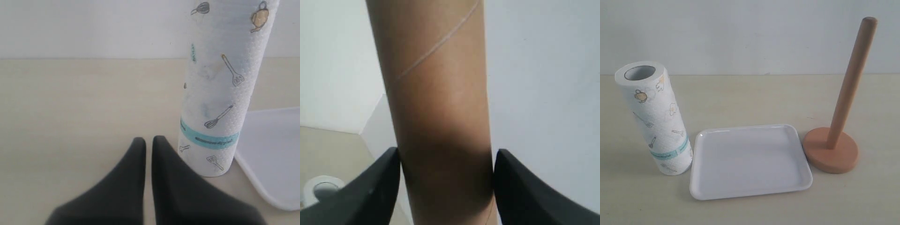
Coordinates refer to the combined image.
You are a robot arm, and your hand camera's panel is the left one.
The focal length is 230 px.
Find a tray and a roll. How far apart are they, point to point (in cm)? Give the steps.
Tray: pixel (276, 154), depth ≈ 36.2 cm
Roll: pixel (225, 89), depth ≈ 24.7 cm
Gap in the image plane ≈ 15.1 cm
Depth gap = 36.2 - 24.7 = 11.5 cm
Distance = √(gap in the image plane² + depth gap²) = √(15.1² + 11.5²) = 19.0 cm
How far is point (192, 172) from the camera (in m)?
0.083
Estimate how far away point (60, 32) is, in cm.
61.2
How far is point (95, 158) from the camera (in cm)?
35.0
